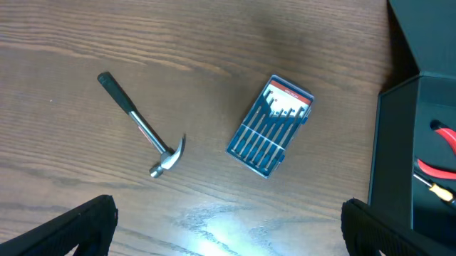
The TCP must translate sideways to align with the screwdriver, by 270 millimetres right.
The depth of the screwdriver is 288 millimetres.
